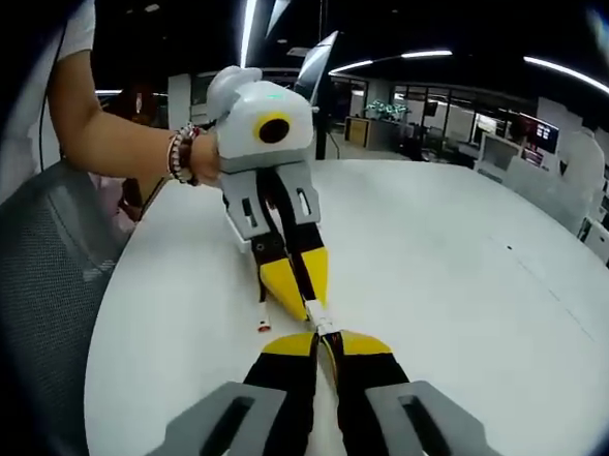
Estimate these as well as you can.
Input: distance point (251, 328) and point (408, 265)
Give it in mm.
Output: Approximately 181 millimeters.
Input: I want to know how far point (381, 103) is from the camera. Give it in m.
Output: Somewhere near 4.673 meters.
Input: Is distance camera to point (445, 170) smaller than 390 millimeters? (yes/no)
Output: no
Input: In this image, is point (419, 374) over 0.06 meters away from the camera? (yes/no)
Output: yes
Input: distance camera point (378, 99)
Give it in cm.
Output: Point (378, 99) sits about 492.2 centimeters away.
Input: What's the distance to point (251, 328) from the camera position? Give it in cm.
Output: Around 16.1 centimeters.
